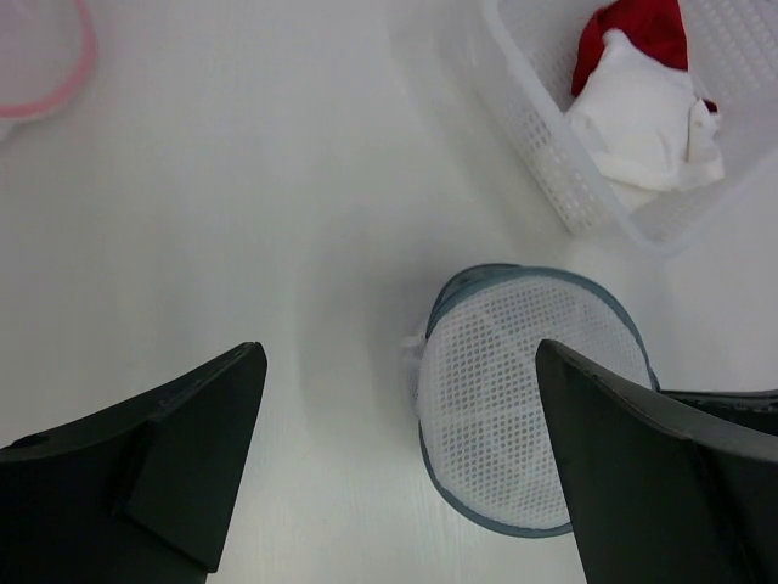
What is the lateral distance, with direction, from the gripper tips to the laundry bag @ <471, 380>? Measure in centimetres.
4.2 right
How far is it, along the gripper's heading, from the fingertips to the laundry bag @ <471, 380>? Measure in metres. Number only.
0.056
